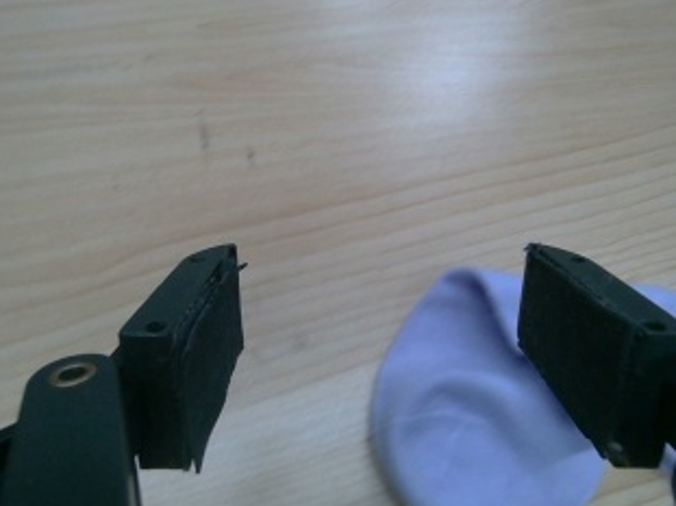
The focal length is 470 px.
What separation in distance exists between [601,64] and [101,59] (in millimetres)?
303

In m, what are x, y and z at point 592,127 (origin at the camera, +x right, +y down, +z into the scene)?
(0.141, -0.070, 0.261)

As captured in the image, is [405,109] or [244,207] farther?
[405,109]

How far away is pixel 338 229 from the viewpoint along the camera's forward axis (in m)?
0.209

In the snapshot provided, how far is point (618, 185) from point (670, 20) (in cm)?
18.7

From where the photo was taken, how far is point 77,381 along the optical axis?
0.065 meters

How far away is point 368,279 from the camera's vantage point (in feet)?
0.644

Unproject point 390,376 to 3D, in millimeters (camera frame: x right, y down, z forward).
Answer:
(18, 44, 168)

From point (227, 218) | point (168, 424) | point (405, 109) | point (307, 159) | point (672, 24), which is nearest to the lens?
point (168, 424)

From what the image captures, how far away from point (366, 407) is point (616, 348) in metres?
0.107

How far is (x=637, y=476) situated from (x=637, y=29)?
0.299m

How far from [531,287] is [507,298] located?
0.226ft

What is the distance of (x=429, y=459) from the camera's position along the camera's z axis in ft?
0.502

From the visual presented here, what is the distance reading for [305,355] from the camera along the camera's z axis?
17.6cm

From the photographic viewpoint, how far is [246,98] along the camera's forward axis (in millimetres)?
254

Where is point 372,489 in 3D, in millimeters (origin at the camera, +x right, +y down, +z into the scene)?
(11, 76, 152)

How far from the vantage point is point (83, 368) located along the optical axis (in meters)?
0.068

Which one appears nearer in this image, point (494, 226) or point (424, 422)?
point (424, 422)

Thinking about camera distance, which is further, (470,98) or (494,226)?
(470,98)

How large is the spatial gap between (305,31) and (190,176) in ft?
0.444

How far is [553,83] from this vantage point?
0.921 ft

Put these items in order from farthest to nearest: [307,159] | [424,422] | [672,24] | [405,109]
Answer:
[672,24], [405,109], [307,159], [424,422]

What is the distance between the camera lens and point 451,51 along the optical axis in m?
0.293
